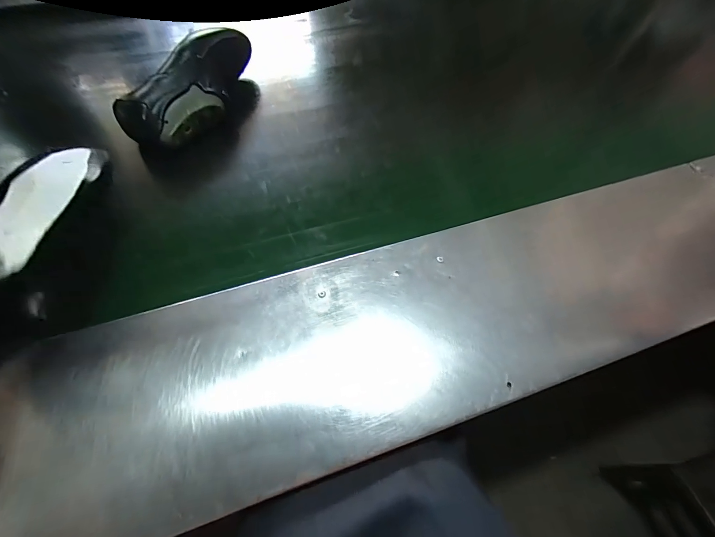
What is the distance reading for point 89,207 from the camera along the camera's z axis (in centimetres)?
41.2

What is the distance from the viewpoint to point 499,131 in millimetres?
1618

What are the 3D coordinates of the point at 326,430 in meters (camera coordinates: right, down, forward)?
(-0.031, 0.159, 0.350)

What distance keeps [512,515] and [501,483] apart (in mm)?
83

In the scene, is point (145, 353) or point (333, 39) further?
point (333, 39)

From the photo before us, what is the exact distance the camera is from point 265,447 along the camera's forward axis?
0.338 metres

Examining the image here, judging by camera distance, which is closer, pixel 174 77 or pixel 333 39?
pixel 174 77

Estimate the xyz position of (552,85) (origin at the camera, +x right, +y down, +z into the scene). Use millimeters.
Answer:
(790, -742, 1438)

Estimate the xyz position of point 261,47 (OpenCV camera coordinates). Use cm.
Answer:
(-20.7, -47.9, 77.2)

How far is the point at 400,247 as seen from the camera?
0.464 m

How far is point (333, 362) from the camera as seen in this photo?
388 millimetres

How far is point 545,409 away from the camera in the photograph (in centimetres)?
111.9

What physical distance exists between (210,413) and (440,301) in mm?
275

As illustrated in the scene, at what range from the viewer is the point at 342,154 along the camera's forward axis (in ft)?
1.889

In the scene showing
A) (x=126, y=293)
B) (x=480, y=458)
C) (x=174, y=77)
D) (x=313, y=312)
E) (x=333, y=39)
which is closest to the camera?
(x=313, y=312)

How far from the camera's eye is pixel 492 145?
165.7 centimetres

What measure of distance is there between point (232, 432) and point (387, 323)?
195 mm

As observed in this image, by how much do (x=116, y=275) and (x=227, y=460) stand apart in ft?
0.913

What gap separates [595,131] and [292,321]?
1663 mm

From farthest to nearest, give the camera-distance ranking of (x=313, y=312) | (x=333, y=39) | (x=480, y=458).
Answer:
(x=480, y=458) > (x=333, y=39) > (x=313, y=312)

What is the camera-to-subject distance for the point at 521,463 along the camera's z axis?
109.6cm

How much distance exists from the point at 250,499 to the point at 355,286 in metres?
0.236
